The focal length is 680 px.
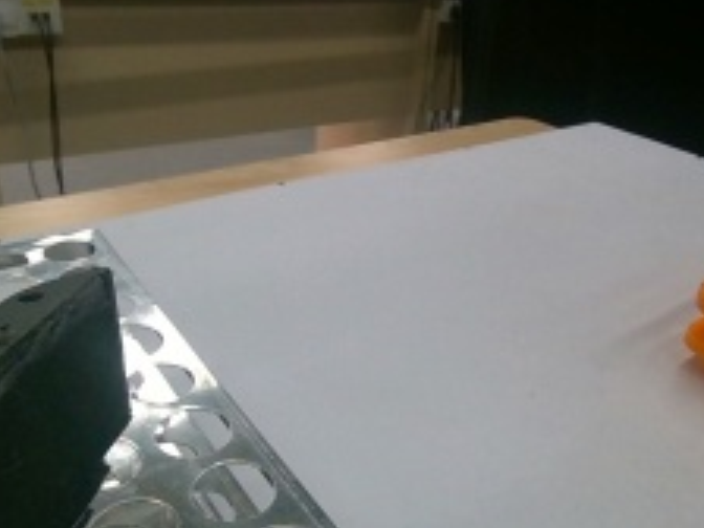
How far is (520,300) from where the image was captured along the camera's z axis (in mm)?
391

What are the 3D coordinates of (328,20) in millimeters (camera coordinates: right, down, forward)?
(-59, -642, 1821)

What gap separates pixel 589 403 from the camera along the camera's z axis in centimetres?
30.9

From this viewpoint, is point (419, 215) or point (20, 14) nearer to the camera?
point (419, 215)

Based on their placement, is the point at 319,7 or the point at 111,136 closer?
the point at 111,136

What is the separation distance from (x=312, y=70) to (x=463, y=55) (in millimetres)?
429

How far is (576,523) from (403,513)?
64 mm

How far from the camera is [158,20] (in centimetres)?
159.1

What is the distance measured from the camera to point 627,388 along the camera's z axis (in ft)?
1.050

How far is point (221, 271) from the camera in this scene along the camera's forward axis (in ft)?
1.328

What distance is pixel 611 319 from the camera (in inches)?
14.82

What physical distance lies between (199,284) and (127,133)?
1388 millimetres

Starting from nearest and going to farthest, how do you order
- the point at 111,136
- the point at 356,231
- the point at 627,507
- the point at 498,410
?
the point at 627,507, the point at 498,410, the point at 356,231, the point at 111,136

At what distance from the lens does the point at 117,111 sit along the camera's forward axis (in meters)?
1.630

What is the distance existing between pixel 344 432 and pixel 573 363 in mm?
128

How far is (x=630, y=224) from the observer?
0.497m

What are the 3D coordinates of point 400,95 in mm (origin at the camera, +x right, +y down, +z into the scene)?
(149, -502, 2051)

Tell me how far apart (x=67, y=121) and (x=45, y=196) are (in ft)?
0.603

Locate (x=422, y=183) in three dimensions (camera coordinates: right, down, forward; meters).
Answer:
(0.058, -0.064, 0.551)

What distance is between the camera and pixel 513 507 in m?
0.251

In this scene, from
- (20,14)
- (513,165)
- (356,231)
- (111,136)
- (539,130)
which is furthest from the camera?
(111,136)

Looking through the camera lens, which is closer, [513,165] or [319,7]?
[513,165]

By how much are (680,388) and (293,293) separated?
0.207 meters
